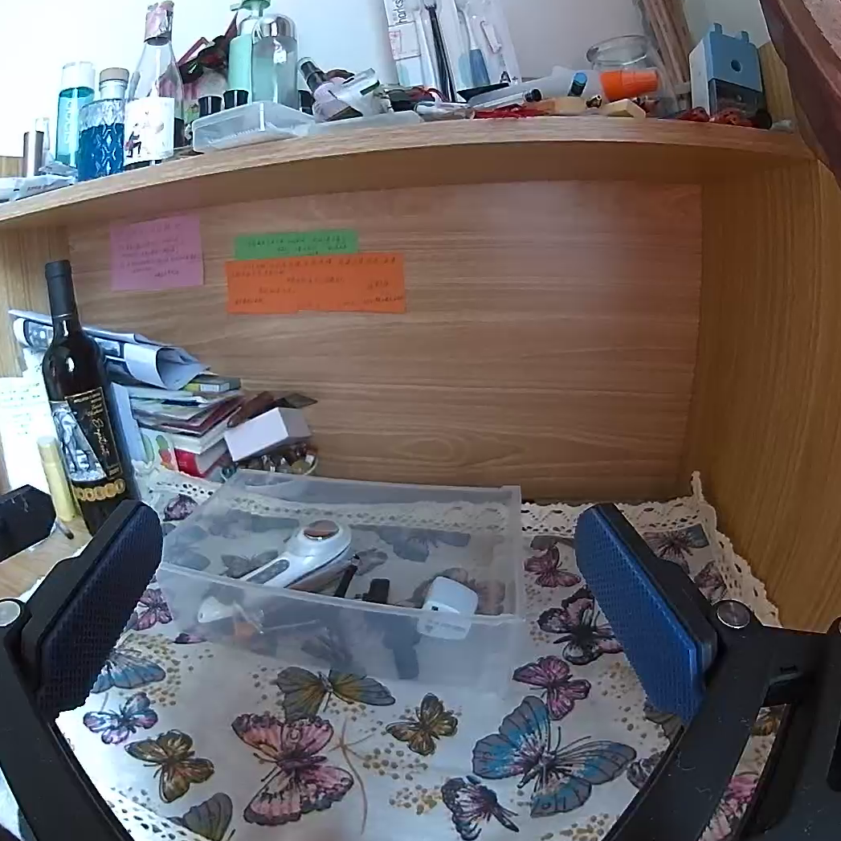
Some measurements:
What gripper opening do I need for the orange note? About 59 mm
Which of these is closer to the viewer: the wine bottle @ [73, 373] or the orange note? The wine bottle
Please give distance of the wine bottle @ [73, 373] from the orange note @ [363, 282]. About 308 mm
